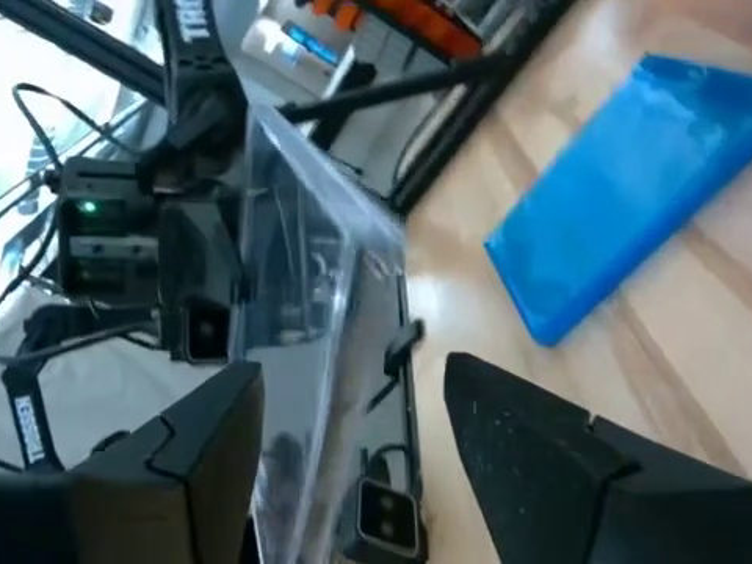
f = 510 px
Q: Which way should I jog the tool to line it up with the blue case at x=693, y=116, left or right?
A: Right
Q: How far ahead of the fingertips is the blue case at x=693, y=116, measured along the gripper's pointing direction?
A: 204 millimeters
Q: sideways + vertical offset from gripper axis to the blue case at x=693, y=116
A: 205 millimeters right, 45 millimeters up
